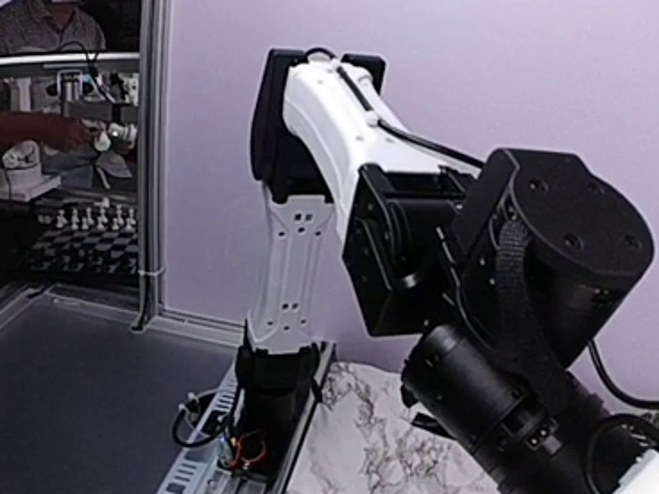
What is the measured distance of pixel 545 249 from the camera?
18.6 cm

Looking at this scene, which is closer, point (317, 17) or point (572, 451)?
point (572, 451)

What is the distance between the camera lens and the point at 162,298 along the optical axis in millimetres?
953

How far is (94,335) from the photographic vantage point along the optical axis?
2.886 feet

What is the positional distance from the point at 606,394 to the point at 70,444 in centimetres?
76.0

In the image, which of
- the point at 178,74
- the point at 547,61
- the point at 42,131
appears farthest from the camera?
the point at 42,131

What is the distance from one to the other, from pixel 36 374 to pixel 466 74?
69.7 centimetres

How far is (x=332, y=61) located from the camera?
1.484ft

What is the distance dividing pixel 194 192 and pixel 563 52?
54.3 cm

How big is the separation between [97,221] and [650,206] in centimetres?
104.6

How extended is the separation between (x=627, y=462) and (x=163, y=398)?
65.7 centimetres

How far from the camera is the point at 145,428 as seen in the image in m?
0.705

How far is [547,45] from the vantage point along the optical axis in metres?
0.722

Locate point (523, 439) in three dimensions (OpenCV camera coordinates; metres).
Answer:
(0.077, 0.075, 0.227)

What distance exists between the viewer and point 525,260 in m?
0.195

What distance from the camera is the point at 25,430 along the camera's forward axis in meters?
0.667

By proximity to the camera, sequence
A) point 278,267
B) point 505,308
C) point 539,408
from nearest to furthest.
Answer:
point 505,308 → point 539,408 → point 278,267

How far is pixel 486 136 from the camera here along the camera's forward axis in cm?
77.8

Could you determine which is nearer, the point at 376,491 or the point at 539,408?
the point at 539,408

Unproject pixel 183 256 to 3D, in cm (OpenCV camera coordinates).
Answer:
(-22.2, 1.4, 92.4)

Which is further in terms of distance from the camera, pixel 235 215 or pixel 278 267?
pixel 235 215

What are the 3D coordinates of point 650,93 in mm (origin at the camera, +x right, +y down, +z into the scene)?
(416, -205, 716)

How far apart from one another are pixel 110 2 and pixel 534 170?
897 mm
